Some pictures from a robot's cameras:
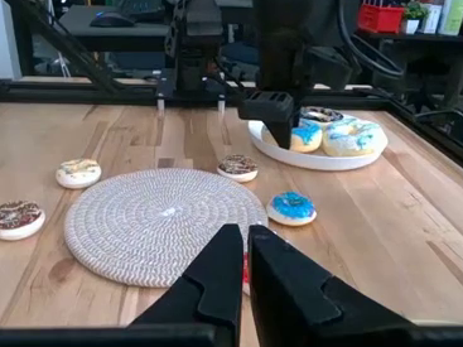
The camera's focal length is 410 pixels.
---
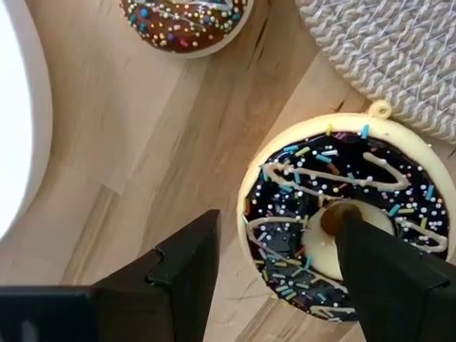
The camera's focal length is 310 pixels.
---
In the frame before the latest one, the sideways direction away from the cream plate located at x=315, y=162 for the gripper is left.
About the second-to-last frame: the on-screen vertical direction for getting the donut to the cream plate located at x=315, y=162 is up
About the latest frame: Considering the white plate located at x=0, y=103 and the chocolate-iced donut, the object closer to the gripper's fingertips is the chocolate-iced donut.
